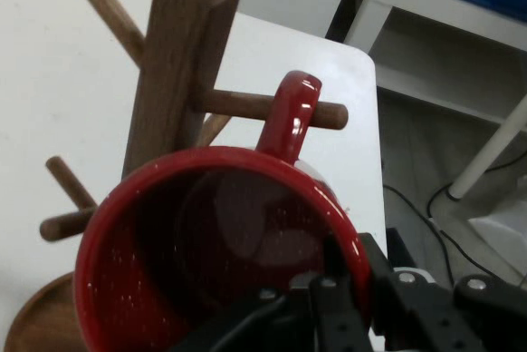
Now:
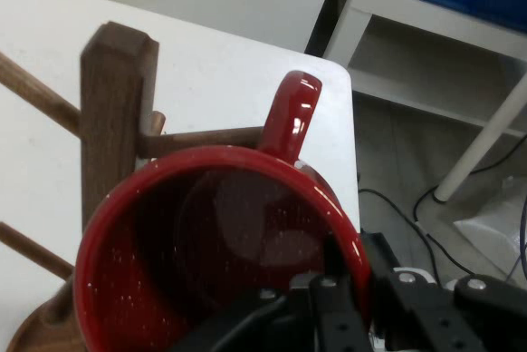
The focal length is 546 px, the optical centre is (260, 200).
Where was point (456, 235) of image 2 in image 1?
[470, 232]
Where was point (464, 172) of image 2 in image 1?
[480, 169]
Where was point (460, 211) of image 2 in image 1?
[474, 209]
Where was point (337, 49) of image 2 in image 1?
[356, 39]
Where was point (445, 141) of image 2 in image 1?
[461, 138]
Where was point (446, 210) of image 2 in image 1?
[460, 208]
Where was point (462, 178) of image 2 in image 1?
[477, 175]
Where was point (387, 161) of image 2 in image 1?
[401, 157]
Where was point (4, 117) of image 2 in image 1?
[30, 92]
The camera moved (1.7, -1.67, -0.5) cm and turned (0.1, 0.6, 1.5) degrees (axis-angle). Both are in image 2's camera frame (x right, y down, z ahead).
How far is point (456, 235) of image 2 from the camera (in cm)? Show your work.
Match in image 1: (470, 232)
Lens distortion: small
With the camera's turn undone = (470, 232) rotated by (-0.1, -0.6, -1.5) degrees = (464, 227)
Shift in x = 464 - 456 = 8 px, too small to triangulate
Depth ≈ 134.8 cm
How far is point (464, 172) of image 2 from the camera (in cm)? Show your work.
Match in image 1: (480, 169)
Lens distortion: small
With the camera's turn undone = (480, 169) rotated by (-0.1, -0.6, -1.5) degrees = (472, 164)
Shift in x = 472 - 464 = 8 px, too small to triangulate
Depth ≈ 131.7 cm
